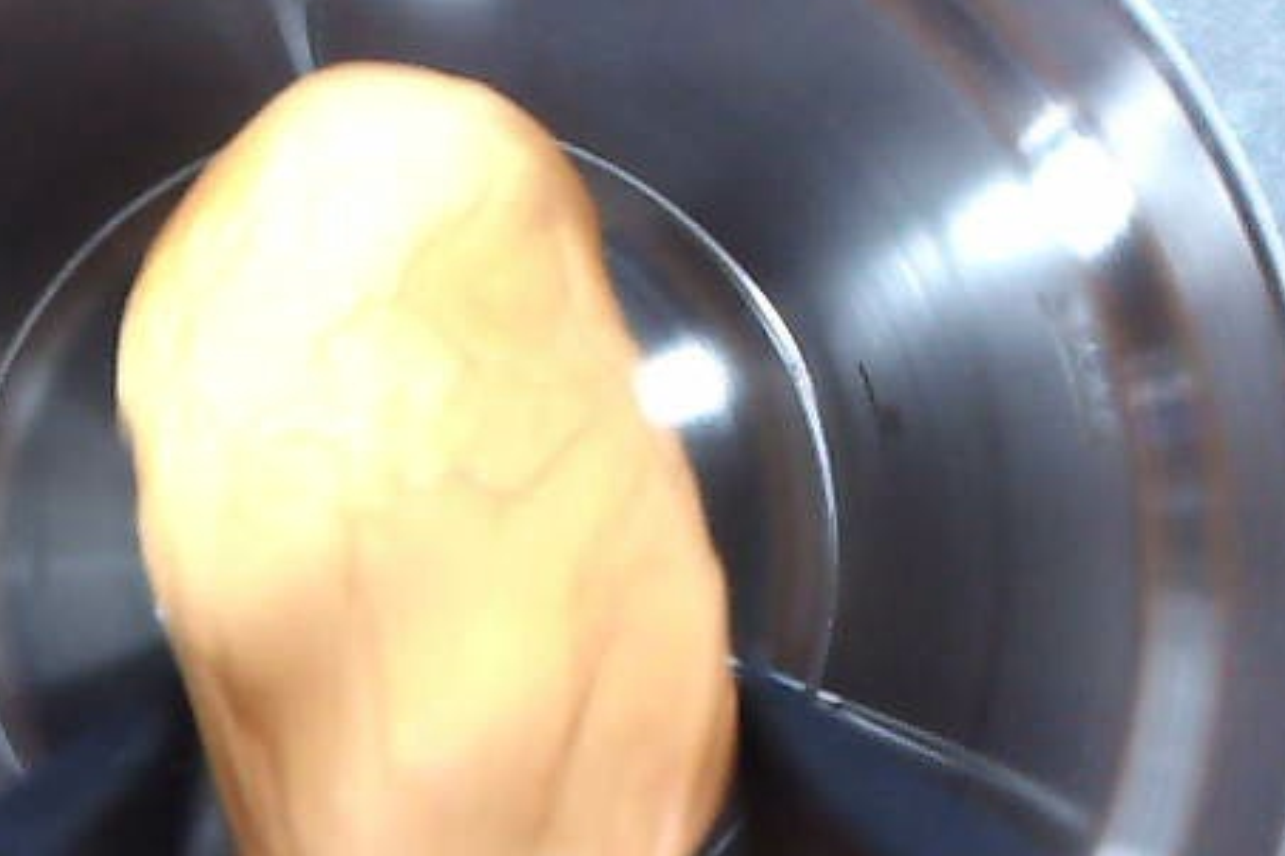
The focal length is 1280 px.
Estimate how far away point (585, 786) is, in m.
0.094
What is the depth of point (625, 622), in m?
0.097
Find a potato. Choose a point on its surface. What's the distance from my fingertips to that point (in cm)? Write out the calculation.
Where the fingertips would meet: at (475, 708), depth ≈ 12.3 cm
Potato: at (429, 548), depth ≈ 9.3 cm
Forward = object depth - fingertip depth = 9.3 - 12.3 = -3.0 cm
Right of the fingertips ≈ -0.4 cm
Down from the fingertips ≈ -1.9 cm
Distance = sqrt(forward^2 + right^2 + down^2) = sqrt((-3.0)^2 + (-0.4)^2 + (-1.9)^2) = 3.6 cm
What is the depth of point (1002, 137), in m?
0.135
